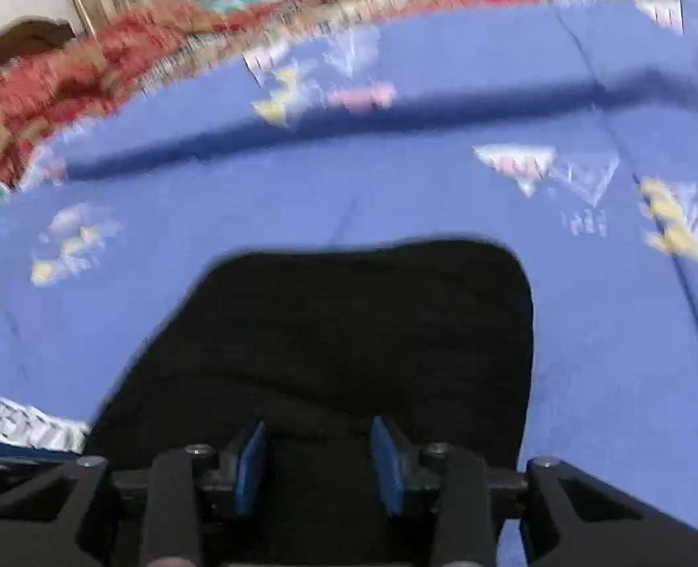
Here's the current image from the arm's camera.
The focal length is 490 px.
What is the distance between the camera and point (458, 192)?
It's 43.5 centimeters away.
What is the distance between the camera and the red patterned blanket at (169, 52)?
It's 91.2 centimeters away.
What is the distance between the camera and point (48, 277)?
It's 48.4 centimeters away.
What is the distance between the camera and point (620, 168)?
It's 40.6 centimeters away.
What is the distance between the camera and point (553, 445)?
It's 20.9 centimeters away.
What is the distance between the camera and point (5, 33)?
It's 109.8 centimeters away.
